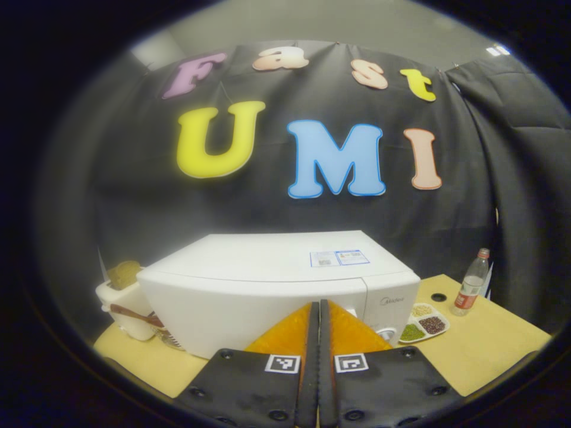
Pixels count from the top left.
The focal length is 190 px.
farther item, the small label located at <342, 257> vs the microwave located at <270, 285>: small label
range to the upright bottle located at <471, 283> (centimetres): 26.8
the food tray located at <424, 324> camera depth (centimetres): 30.8
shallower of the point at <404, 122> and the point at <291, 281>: point at <291, 281>
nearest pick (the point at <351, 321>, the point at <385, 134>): point at <351, 321>
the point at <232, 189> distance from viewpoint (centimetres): 63.9
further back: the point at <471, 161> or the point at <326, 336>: point at <471, 161>
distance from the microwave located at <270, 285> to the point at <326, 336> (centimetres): 13.2
